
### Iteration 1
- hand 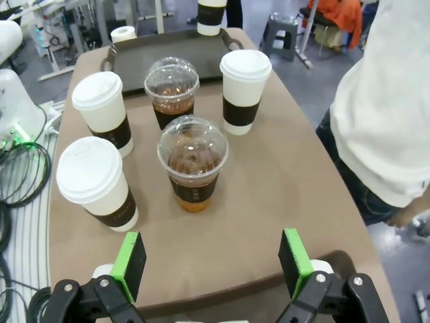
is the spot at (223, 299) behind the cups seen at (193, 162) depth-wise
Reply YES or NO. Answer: YES.

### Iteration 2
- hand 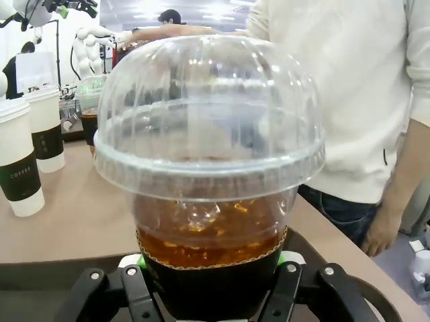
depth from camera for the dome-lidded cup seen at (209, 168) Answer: Around 7.2 cm.
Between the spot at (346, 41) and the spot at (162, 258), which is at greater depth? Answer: The spot at (346, 41).
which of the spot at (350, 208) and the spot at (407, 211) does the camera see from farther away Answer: The spot at (407, 211).
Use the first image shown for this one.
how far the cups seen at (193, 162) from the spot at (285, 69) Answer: Around 223.1 cm.
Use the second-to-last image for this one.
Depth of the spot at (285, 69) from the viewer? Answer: Around 217.0 cm.

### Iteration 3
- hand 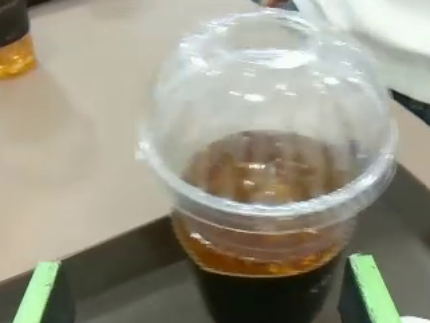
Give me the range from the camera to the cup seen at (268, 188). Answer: Around 15.2 cm.
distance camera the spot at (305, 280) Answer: Around 18.0 cm.
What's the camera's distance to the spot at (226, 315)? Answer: Around 20.9 cm.
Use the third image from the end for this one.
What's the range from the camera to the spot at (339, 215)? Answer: Around 41.7 cm.
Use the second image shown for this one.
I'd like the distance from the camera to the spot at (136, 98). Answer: Around 7.8 cm.
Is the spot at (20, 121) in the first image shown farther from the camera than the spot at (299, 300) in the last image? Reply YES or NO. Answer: YES.
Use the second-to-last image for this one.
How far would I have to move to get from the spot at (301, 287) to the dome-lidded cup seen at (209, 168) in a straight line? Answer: Around 6.5 cm.
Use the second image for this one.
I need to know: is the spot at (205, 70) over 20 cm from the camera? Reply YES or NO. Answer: NO.
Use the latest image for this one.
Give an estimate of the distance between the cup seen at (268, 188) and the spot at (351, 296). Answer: Around 4.4 cm.
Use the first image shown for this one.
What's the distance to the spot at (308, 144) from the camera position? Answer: Around 50.5 cm.
